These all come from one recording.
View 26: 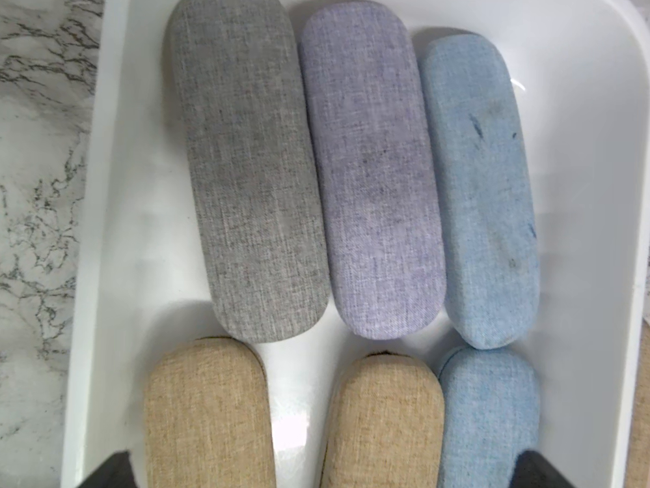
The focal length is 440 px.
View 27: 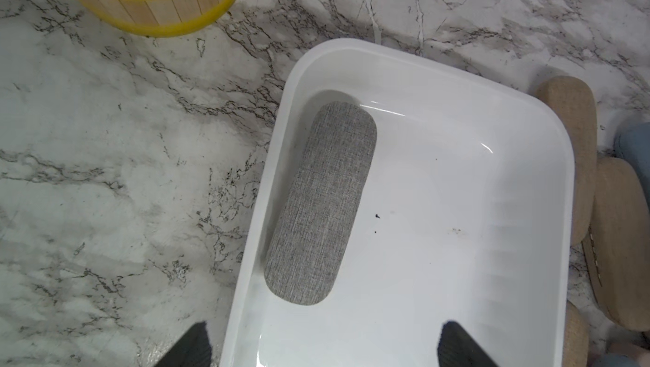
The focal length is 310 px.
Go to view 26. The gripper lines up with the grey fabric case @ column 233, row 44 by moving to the left.
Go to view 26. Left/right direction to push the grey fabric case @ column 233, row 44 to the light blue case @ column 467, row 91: right.
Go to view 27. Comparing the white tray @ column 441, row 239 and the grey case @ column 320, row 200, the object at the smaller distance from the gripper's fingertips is the grey case.
